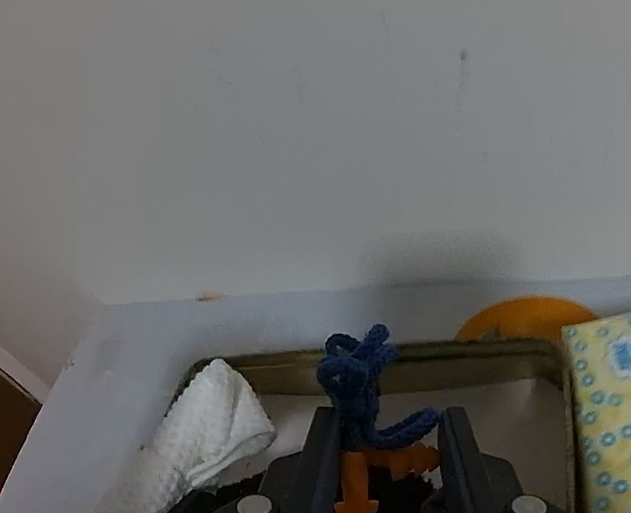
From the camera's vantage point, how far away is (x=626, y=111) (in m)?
0.17

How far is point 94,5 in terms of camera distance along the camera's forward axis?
0.21 meters

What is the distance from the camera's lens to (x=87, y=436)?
0.32 meters

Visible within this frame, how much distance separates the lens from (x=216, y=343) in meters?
0.33

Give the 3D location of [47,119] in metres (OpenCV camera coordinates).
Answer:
(-0.200, -0.104, 0.279)

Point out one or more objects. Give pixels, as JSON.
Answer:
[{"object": "knotted blue cord", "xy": [356, 379]}]

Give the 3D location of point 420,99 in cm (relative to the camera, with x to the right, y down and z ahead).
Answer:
(4.8, -7.7, 20.4)

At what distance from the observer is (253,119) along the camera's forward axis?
24.2 cm

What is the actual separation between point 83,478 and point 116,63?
295mm

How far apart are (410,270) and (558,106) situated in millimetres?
145

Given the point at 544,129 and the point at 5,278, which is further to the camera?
the point at 5,278

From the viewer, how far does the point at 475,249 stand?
0.26 metres

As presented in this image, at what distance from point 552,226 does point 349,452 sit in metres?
0.18

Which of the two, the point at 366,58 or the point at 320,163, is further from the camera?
the point at 320,163

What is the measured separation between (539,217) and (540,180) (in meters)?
0.03

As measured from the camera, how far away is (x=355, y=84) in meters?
0.21

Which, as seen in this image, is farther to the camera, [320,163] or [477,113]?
[320,163]

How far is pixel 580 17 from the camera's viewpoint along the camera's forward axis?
14.6 cm
